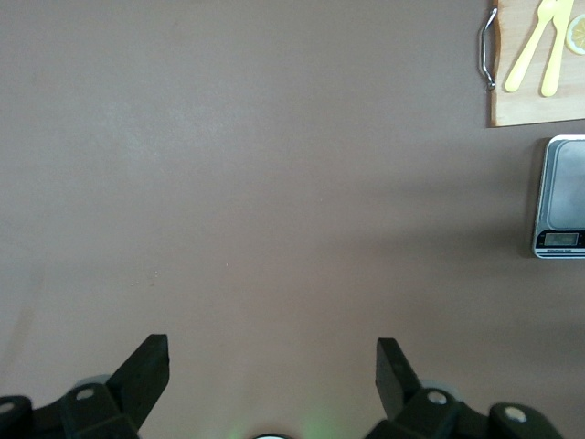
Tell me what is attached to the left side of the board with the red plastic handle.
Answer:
The handle on the left side of the board is silver metal, not red plastic.
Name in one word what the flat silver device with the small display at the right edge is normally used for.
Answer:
Weighing
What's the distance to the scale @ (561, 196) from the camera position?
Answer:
55.9 cm.
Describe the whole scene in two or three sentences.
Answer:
A mostly empty, smooth grey-brown surface is seen from above. At the upper right is a wooden board with a metal handle, holding pale yellow utensils and a lemon slice, and below it sits a silver digital scale. Two black gripper fingers reach in from the bottom of the view.
